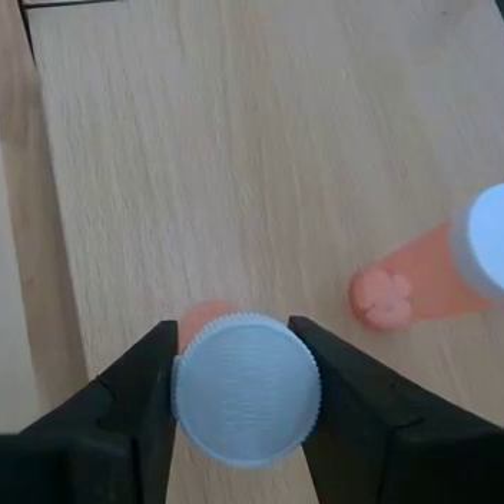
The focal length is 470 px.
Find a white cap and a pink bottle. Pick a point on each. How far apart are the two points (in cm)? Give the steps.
White cap: at (245, 398), depth ≈ 8.1 cm
Pink bottle: at (500, 257), depth ≈ 9.5 cm
Gap across the image ≈ 5.9 cm
Depth gap = 9.5 - 8.1 = 1.4 cm
Straight-line distance = √(gap across the image² + depth gap²) = √(5.9² + 1.4²) = 6.1 cm
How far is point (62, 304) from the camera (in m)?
0.188
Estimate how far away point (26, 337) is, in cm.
18.3
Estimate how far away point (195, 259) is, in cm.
15.3
